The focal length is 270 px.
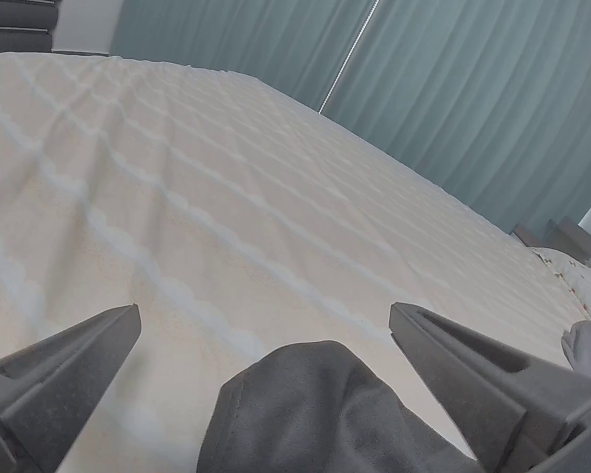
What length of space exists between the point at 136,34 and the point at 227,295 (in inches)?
81.59

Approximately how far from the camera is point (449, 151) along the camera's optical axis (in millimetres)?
1289

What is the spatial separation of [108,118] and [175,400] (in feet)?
1.015

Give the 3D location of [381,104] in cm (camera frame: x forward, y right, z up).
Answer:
(126.1, 45.7, 65.0)

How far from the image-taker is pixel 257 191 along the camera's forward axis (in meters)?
0.316

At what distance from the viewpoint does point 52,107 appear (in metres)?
0.217

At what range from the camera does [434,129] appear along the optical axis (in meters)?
1.256

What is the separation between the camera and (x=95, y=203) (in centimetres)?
17.4

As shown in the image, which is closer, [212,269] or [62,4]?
[212,269]

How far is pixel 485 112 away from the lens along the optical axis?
1.147 meters

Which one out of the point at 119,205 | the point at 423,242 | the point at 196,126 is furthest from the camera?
the point at 423,242

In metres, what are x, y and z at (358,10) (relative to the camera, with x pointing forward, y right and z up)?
(1.045, 0.351, 1.085)

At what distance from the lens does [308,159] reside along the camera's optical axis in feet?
1.631

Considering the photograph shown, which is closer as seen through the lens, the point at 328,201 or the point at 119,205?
the point at 119,205

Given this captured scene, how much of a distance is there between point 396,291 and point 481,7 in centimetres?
150.3

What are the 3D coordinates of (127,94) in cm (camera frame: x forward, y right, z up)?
(32.8, -25.6, 20.7)

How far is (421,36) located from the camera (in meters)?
1.045

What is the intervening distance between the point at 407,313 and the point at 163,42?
196.6 centimetres

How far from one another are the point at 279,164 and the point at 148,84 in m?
0.295

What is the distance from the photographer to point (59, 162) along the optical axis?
0.576 feet

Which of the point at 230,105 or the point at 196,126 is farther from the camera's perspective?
the point at 230,105

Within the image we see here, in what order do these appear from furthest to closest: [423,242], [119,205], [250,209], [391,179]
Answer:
[391,179], [423,242], [250,209], [119,205]

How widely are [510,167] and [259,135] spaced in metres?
1.459
